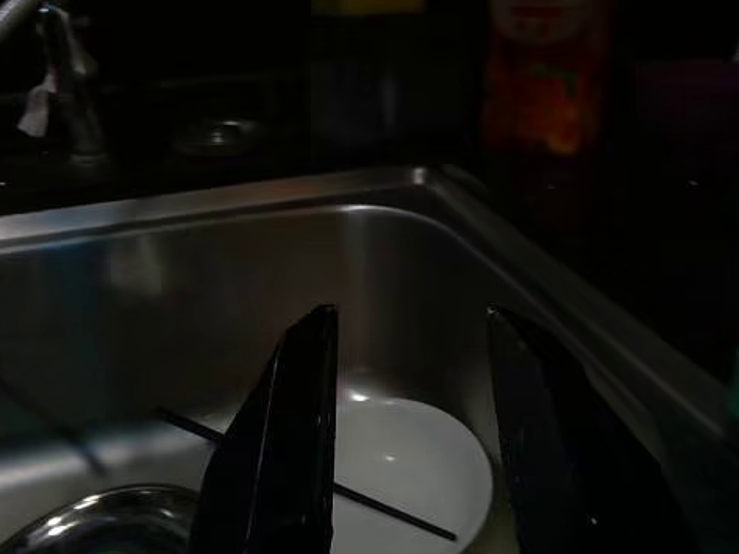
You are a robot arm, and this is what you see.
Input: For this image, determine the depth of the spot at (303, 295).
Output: approx. 49.1 centimetres
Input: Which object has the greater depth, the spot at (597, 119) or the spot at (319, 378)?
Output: the spot at (597, 119)
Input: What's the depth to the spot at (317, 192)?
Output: approx. 48.6 centimetres
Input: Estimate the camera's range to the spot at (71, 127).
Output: approx. 45.7 centimetres
